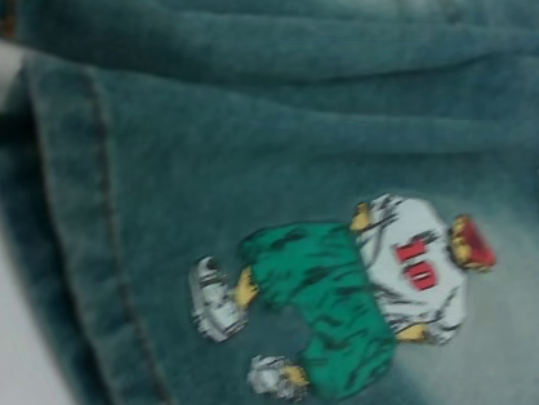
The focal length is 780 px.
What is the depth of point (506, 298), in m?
0.324
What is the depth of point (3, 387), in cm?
17.9
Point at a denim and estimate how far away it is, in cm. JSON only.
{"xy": [200, 102], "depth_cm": 21.9}
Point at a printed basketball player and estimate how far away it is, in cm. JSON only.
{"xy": [372, 284], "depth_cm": 27.3}
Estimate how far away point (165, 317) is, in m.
0.210
